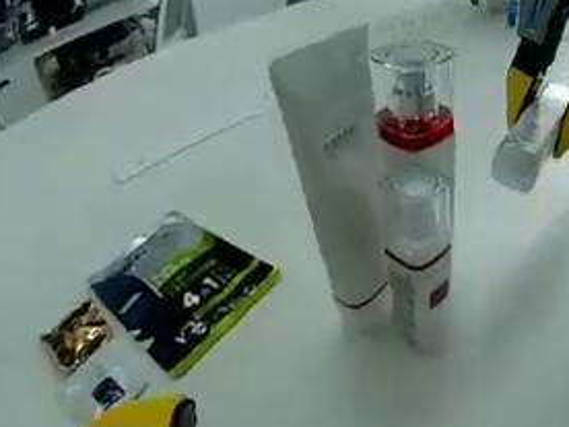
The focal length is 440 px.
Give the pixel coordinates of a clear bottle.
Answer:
(520, 157)

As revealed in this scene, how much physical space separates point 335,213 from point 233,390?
14.2 centimetres

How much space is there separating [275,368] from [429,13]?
885 mm

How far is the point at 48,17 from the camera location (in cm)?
299.0

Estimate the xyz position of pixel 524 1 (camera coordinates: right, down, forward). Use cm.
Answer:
(15.3, -14.4, 23.3)

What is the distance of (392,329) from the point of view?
27.6cm

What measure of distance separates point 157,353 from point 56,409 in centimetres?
10.2

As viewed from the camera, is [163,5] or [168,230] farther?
[163,5]

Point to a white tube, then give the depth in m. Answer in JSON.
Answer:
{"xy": [330, 174], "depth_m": 0.202}

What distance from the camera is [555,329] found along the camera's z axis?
238mm

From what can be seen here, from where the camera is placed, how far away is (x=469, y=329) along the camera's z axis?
26.1 centimetres

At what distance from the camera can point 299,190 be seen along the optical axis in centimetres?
42.6

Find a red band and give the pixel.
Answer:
[417, 130]

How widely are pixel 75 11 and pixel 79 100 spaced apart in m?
2.858

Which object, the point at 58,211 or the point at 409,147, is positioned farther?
the point at 58,211

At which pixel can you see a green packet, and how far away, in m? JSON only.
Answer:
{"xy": [186, 287], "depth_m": 0.353}

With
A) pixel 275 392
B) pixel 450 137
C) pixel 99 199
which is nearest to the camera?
pixel 450 137

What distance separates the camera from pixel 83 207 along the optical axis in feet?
1.653

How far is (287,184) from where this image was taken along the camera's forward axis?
0.440 m

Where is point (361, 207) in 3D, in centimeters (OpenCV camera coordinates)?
(3.9, -0.3, 22.0)

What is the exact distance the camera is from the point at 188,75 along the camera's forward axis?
81.4cm

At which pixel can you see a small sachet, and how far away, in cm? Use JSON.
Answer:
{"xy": [110, 390], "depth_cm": 28.7}

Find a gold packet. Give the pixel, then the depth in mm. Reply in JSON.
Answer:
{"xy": [69, 335], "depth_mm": 340}
